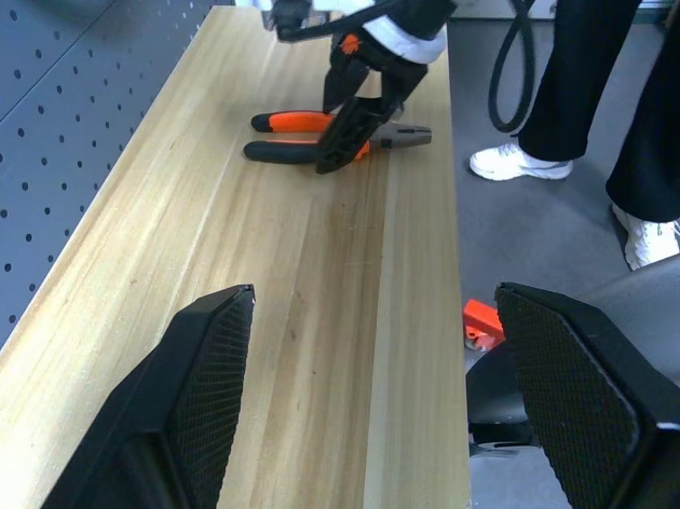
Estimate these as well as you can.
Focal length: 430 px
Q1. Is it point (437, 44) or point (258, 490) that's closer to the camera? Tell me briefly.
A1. Point (258, 490), it seems.

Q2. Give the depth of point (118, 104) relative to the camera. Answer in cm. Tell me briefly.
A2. Estimated at 35.0 cm.

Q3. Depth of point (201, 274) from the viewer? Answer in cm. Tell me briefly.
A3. Somewhere near 28.9 cm.

